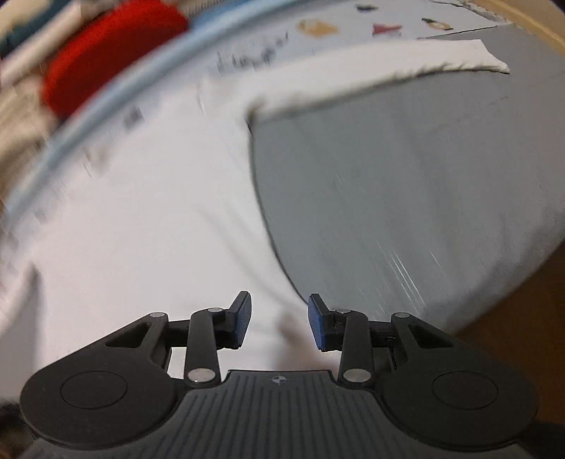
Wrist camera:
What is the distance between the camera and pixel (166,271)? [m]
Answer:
Roughly 0.257 meters.
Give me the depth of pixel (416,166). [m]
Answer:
Close to 0.224 meters.
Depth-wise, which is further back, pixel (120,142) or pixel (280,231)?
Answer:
Probably pixel (120,142).
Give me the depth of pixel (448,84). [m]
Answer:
It's roughly 0.258 meters from the lens.
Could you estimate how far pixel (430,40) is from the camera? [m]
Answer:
Roughly 0.312 meters.
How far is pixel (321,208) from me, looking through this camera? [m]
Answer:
0.236 meters, roughly.
